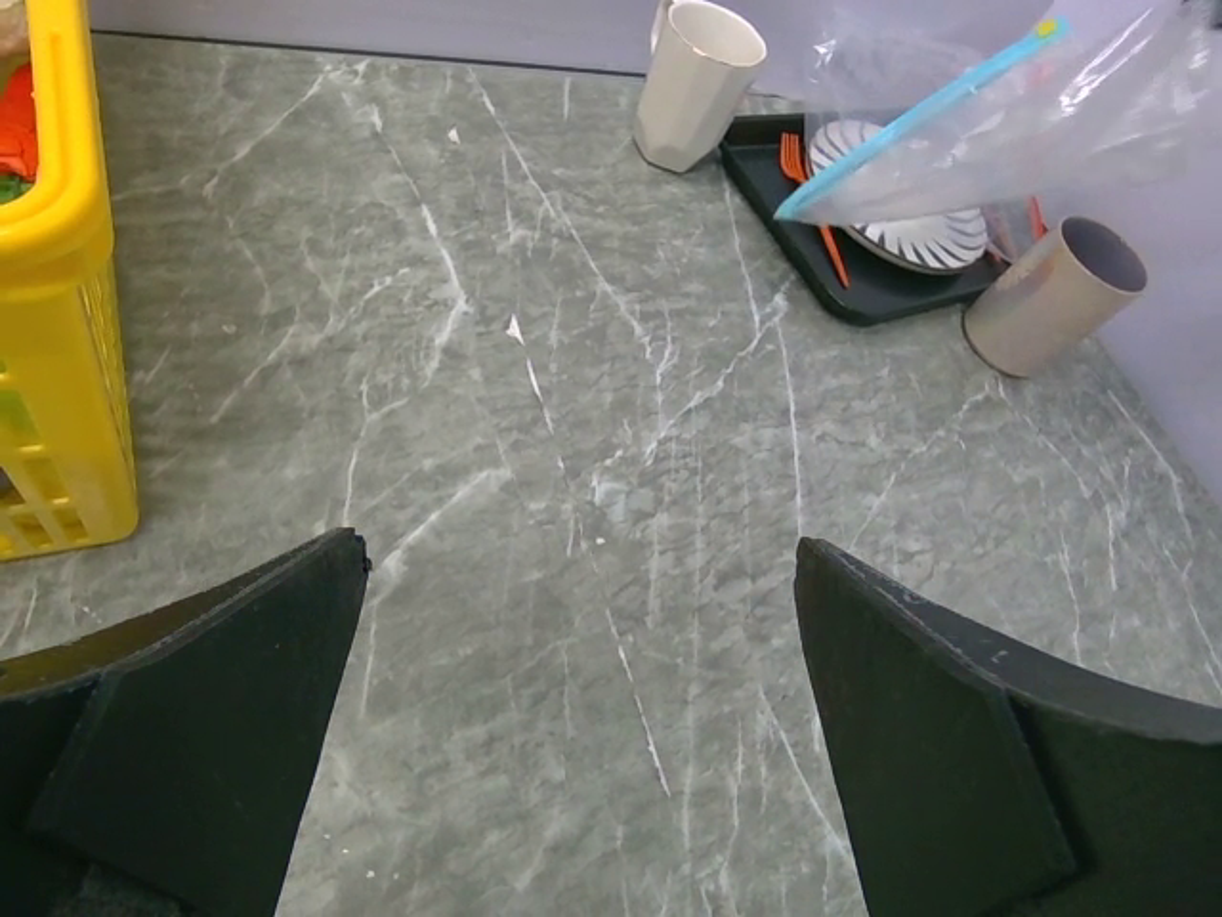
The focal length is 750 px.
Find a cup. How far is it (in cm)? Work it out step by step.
Pixel: (1079, 276)
Endpoints: (1020, 258), (1083, 337)
Size in the image = sqrt((1083 - 1020)^2 + (337 - 258)^2) = 101 px
Real size: about 8.3 cm
Depth = focal length * real size / size in the image = 750 * 8.3 / 101 = 61.6 cm
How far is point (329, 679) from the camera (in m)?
0.132
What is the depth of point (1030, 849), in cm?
6.7
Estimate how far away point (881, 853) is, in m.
0.102
